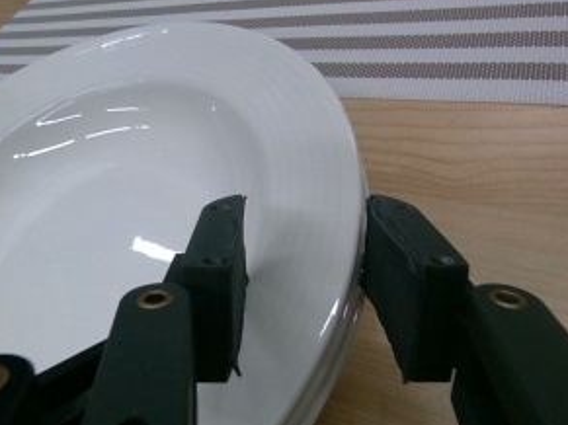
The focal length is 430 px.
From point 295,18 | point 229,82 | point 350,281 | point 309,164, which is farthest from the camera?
point 295,18

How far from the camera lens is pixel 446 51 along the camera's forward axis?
210 mm

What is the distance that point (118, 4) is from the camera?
34.4 cm

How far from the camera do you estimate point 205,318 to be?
7.2 cm

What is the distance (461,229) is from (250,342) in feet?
0.335

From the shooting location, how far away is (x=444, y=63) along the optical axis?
20.5 cm

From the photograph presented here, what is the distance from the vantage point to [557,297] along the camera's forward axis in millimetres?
135

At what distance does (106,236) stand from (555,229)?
0.541ft

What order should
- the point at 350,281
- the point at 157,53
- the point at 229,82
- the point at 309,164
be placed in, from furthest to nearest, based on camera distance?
the point at 157,53 > the point at 229,82 > the point at 309,164 > the point at 350,281

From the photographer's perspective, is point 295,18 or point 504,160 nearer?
point 504,160

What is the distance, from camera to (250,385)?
0.262 feet

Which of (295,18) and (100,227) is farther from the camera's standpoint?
(295,18)

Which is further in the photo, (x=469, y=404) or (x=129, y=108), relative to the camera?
(x=129, y=108)

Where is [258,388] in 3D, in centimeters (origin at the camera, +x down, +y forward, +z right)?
(3.3, 7.9, -0.5)

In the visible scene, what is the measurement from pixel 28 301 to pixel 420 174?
0.164 meters

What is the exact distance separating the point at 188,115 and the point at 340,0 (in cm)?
14.6

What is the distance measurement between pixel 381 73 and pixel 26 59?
0.947ft

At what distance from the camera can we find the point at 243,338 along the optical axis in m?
0.087

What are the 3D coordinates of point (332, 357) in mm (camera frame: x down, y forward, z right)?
(29, 85, 10)

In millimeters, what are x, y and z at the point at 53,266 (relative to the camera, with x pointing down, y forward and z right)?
(22, 168, -93)

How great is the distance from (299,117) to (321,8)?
156mm

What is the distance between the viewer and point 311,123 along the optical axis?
0.134m

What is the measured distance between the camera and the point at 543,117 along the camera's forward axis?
0.569 ft
